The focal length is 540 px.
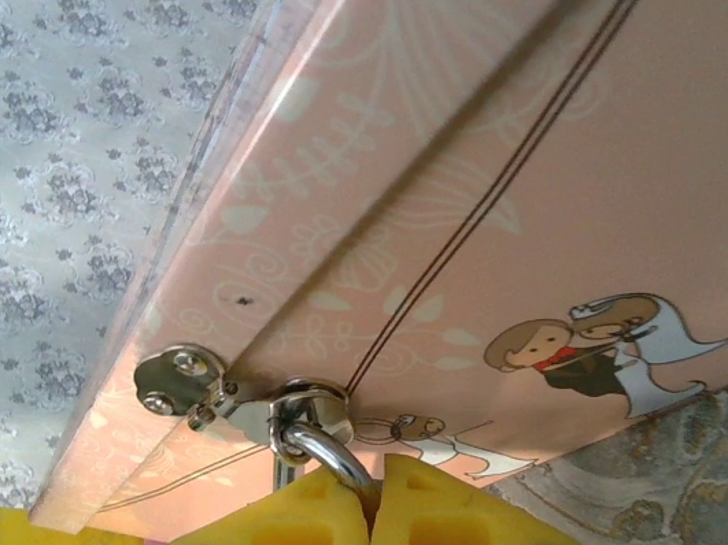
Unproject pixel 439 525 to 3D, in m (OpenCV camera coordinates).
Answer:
(0.010, 0.034, 0.071)

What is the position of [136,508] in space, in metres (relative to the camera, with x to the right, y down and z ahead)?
(-0.058, 0.061, 0.135)

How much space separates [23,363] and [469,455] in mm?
526

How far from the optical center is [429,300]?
0.07m

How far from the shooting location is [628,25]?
43 mm

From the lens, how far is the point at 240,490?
12.3 cm

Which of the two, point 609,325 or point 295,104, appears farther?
point 609,325

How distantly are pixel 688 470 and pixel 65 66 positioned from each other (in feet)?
2.02

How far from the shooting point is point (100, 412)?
9.2cm

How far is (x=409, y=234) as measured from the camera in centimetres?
6.1

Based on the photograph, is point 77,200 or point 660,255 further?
point 77,200

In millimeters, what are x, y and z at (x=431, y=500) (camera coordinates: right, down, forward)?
(10, 32, 75)

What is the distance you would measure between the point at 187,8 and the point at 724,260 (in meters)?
0.64

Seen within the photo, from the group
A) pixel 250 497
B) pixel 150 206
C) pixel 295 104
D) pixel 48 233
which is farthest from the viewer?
pixel 150 206

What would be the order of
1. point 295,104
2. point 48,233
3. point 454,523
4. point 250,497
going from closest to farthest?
1. point 295,104
2. point 454,523
3. point 250,497
4. point 48,233

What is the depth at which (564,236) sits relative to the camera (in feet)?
0.20

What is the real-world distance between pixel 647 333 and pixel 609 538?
4.3 centimetres

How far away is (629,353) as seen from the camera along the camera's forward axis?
7.9cm

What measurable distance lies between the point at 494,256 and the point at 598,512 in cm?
6.3

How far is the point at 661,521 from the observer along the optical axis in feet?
0.28

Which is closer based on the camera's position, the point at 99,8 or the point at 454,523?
the point at 454,523

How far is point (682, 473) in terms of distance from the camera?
87mm

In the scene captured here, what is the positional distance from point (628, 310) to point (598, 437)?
0.04m
